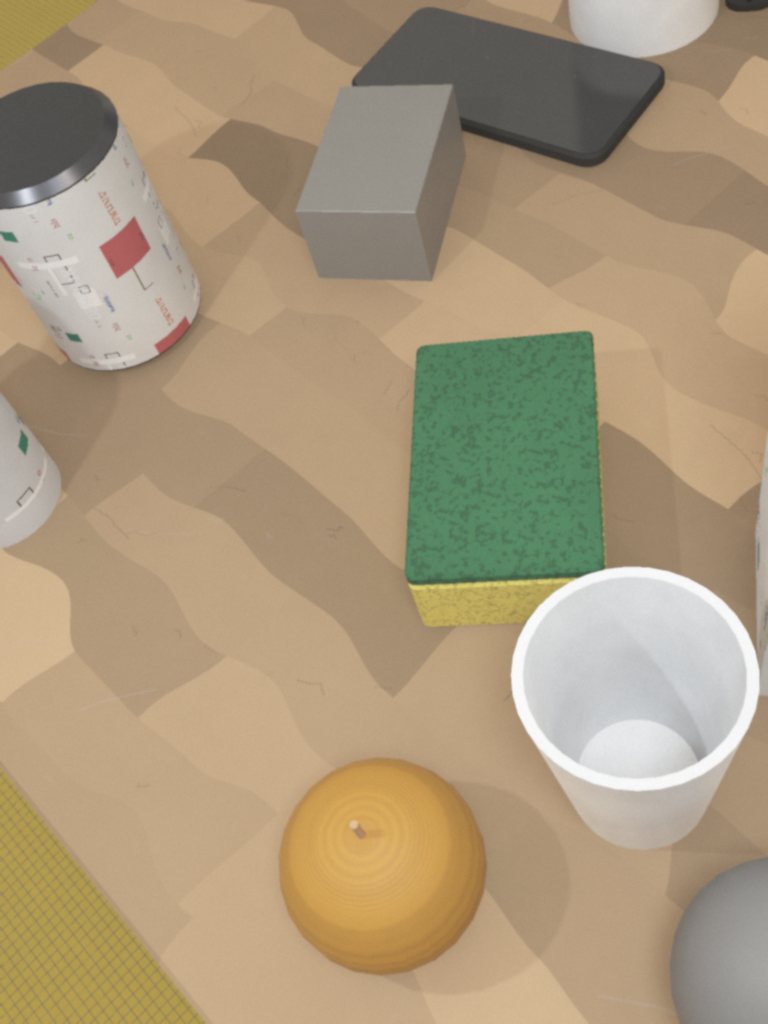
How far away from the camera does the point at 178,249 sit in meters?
0.527

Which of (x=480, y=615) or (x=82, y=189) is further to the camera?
(x=82, y=189)

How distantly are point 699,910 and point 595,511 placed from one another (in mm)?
141

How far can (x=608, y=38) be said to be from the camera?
22.99 inches

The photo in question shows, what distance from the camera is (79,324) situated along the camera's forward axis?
0.512 m

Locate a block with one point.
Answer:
(383, 183)

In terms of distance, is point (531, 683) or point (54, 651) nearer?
point (531, 683)

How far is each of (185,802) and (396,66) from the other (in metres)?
0.397

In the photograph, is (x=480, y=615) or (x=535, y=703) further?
(x=480, y=615)

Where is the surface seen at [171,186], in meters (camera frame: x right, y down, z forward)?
(-0.111, -0.171, 0.607)

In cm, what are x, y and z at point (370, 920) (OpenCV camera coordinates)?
(-0.4, 11.7, 33.3)

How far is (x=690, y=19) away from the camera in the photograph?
0.574m

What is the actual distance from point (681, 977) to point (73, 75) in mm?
591

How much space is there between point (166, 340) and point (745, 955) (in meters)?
0.362

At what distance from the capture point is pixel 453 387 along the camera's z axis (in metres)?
0.447

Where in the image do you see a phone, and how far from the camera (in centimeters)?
(521, 83), 58.2 centimeters

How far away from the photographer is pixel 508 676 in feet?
1.382

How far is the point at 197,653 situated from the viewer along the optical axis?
45.3 cm

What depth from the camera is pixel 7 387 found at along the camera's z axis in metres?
0.553
